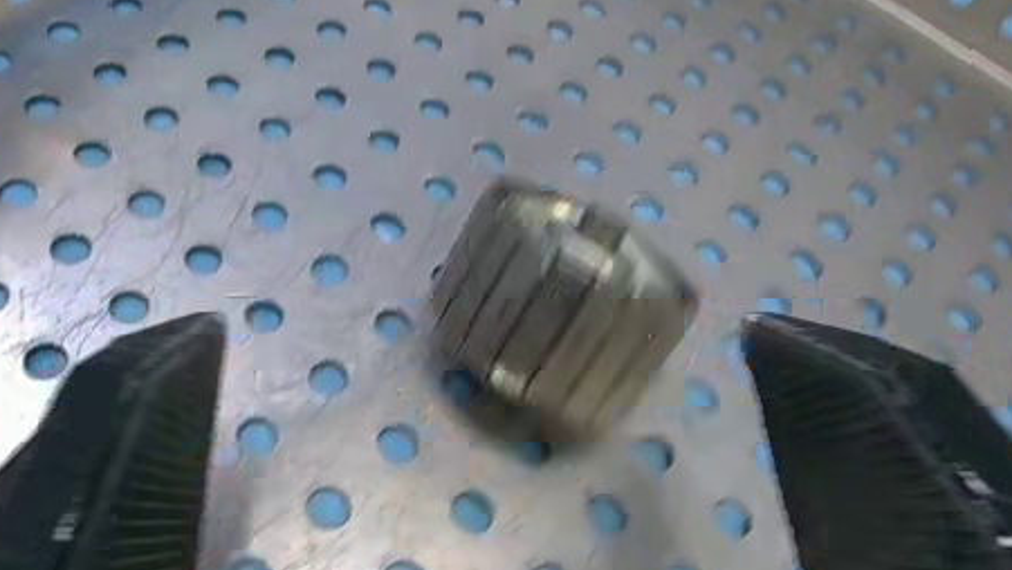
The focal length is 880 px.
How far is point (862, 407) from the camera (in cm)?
7.8
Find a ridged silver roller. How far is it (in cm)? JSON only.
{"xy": [559, 306], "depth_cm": 12.1}
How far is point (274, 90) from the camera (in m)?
0.172
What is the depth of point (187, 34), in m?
0.177
